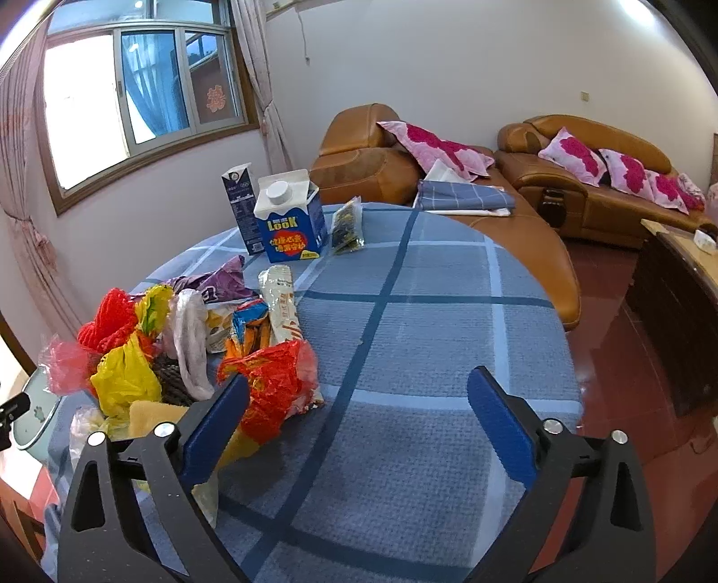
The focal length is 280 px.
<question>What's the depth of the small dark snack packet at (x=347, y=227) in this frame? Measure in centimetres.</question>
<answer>approximately 36.8 cm</answer>
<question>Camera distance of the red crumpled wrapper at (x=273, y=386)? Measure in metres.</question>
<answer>approximately 0.144 m</answer>
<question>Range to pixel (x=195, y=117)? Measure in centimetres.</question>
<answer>approximately 142.0 cm</answer>
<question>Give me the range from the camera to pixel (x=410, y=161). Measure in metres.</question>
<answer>approximately 1.215 m</answer>
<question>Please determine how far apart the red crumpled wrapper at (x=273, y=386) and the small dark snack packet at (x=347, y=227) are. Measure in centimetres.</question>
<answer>approximately 26.8 cm</answer>
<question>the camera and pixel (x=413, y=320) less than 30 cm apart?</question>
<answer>yes</answer>
